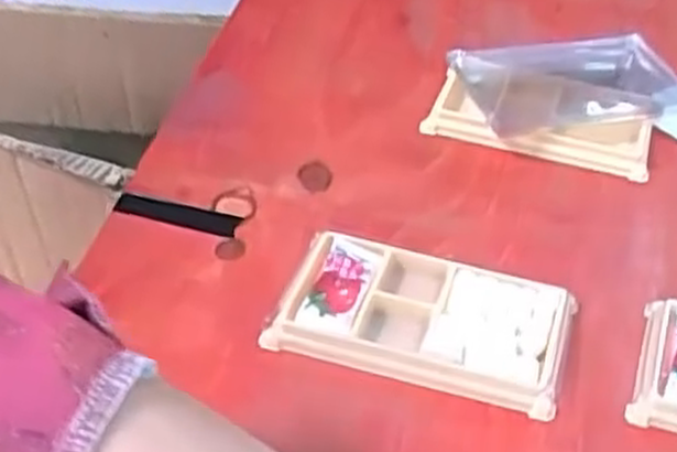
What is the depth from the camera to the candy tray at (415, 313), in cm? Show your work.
Edges: (286, 287), (563, 360)
Physical size parallel to the image plane ≈ 13.6 cm
Apparent size = √((563 - 286)² + (360 - 287)²) = 286 px
Focal length ≈ 880 px
Depth = focal length × physical size / apparent size = 880 × 13.6 / 286 = 41.8 cm
